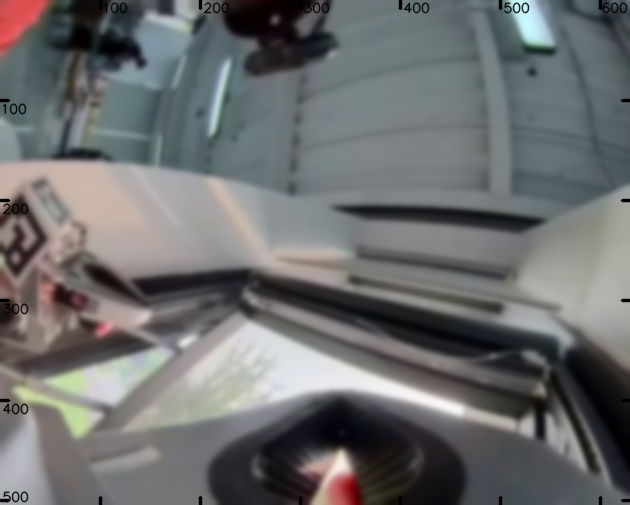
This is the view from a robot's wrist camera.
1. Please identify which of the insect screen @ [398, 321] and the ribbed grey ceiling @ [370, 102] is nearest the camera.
The insect screen
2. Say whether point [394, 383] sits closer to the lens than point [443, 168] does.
Yes
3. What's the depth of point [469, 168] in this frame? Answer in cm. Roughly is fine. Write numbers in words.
One hundred four centimetres
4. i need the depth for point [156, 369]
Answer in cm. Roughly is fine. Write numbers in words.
Thirty-eight centimetres
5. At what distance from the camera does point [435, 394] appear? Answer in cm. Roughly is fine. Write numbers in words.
Twenty-five centimetres
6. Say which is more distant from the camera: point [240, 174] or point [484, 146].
Point [240, 174]
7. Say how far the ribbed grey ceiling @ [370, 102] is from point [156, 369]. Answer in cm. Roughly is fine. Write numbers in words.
One hundred ninety-three centimetres
